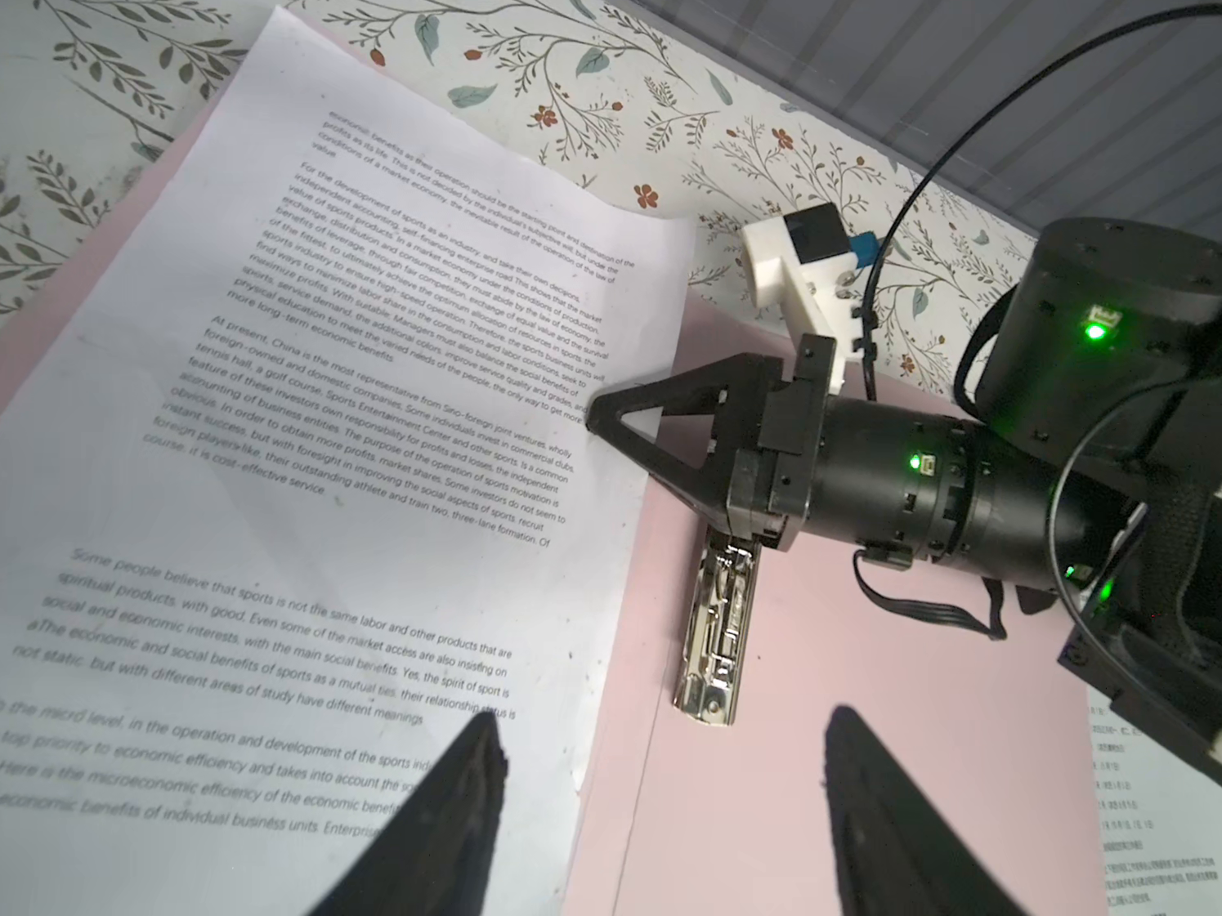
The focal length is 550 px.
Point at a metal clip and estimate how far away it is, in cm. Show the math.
Pixel: (729, 566)
Endpoints: (688, 621), (746, 631)
Size in pixels = sqrt((746 - 688)**2 + (631 - 621)**2) = 59 px
Actual size ~ 2.7 cm
Distance = focal length * actual size / size in pixels = 550 * 2.7 / 59 = 25.2 cm
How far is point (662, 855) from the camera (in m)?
0.220
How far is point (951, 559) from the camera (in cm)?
21.0
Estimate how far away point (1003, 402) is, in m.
0.186
